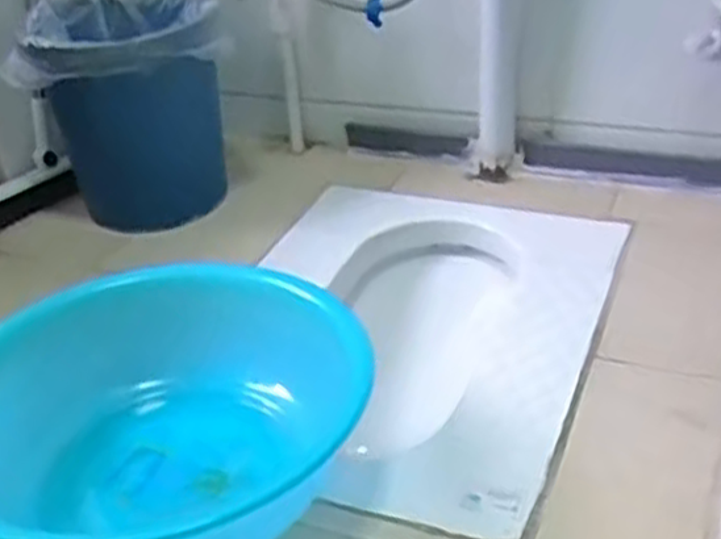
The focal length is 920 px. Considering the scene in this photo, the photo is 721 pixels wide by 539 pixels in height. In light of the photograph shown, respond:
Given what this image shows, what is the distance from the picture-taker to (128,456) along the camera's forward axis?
2.751 feet

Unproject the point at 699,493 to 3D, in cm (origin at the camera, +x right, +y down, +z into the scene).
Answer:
(27.5, 18.2, 74.3)

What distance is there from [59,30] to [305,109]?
0.375m

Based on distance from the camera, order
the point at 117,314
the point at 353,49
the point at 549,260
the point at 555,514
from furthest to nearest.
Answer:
the point at 353,49 > the point at 549,260 > the point at 117,314 > the point at 555,514

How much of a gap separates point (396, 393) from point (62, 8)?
70.4cm

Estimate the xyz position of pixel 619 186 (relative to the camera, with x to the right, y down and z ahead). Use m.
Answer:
(0.352, -0.114, 1.246)

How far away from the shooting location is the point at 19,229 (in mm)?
1260

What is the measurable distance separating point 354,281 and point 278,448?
0.478m

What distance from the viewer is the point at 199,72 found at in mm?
1124

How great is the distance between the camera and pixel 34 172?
1.293 metres

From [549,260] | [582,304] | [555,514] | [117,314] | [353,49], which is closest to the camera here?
[555,514]

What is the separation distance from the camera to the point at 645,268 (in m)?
1.160

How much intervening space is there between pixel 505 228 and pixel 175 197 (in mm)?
429

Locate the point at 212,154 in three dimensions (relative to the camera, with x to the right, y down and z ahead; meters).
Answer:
(-0.191, -0.149, 1.180)

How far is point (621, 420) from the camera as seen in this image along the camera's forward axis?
2.718 ft

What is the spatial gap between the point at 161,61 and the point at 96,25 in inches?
9.68

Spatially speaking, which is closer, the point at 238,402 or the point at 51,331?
the point at 51,331

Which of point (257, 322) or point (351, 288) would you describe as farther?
point (351, 288)

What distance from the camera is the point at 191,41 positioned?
1117 millimetres

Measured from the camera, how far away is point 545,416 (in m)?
0.856

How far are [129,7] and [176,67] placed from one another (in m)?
0.220

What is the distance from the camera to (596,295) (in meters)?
1.020

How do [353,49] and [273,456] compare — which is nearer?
[273,456]
